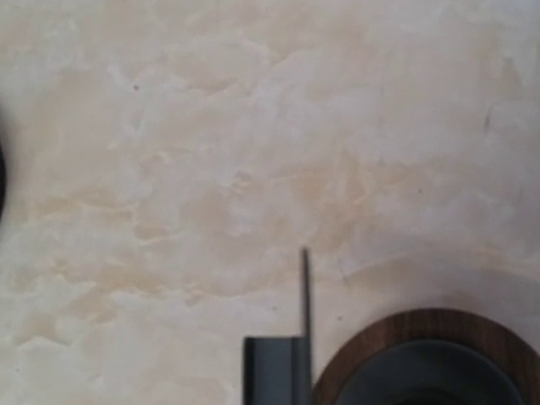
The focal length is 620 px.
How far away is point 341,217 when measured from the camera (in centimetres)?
24.4

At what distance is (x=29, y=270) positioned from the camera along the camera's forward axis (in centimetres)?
26.4

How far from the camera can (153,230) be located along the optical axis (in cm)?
25.8

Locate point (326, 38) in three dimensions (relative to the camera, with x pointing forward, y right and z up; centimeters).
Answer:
(26.8, 2.5, 7.2)

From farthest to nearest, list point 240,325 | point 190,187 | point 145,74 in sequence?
point 145,74 > point 190,187 > point 240,325

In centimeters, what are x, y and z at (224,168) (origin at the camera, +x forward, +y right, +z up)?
(25.9, -1.9, 1.4)

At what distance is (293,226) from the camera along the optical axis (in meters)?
0.246

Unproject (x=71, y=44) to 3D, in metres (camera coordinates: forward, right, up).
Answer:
(0.296, -0.099, 0.078)

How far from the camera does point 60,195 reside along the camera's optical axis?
272 millimetres

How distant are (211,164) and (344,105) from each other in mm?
62

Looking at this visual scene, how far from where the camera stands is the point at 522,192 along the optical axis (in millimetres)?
232

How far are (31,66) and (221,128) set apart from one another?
0.110m

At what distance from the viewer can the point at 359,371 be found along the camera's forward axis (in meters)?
0.200

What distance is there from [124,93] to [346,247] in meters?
0.125

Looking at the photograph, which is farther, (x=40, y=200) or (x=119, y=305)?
(x=40, y=200)

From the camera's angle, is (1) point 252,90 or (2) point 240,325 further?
(1) point 252,90

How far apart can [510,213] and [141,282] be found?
0.150 metres

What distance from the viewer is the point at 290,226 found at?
0.809 feet

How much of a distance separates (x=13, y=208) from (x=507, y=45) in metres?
0.231

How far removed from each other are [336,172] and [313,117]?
0.087 ft

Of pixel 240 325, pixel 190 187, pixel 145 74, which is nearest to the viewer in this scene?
pixel 240 325

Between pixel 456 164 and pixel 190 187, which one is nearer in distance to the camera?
pixel 456 164

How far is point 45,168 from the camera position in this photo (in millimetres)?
278
